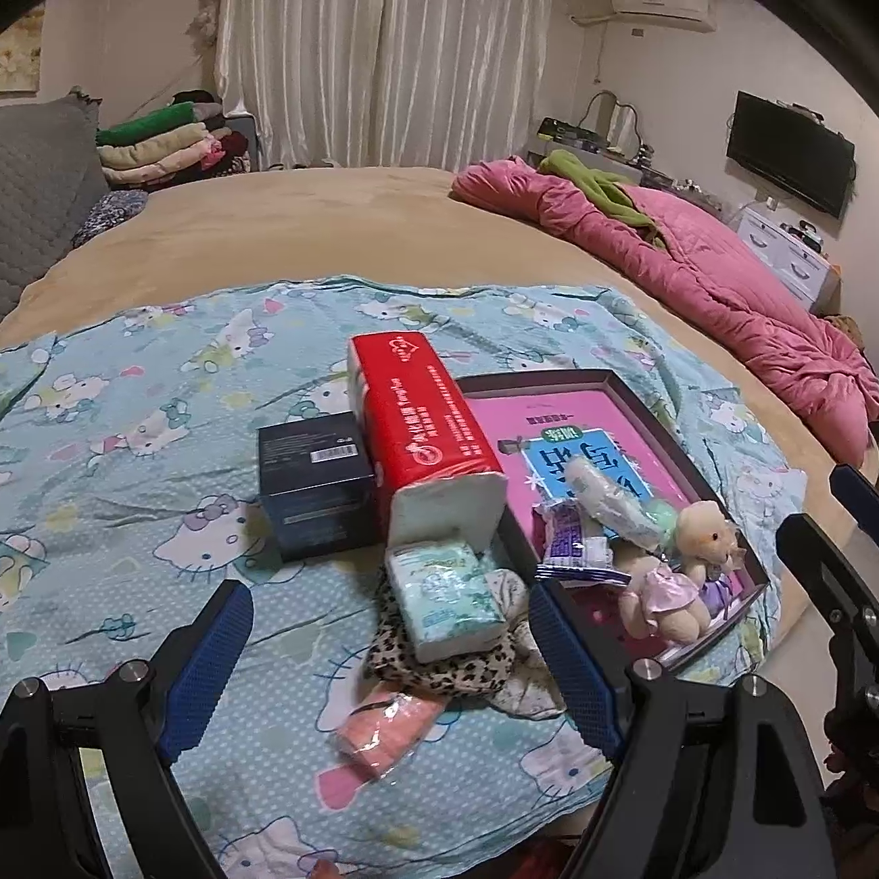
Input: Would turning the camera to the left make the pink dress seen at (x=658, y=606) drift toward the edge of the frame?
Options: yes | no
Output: yes
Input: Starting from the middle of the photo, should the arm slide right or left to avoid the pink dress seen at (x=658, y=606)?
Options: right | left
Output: left
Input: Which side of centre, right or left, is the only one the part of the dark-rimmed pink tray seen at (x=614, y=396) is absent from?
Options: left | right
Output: left
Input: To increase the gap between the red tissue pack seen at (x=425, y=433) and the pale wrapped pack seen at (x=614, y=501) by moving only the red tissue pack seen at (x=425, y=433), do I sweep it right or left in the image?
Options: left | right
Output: left
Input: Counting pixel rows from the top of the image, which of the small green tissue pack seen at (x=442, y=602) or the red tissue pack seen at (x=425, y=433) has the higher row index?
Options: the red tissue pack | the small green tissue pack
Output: the small green tissue pack
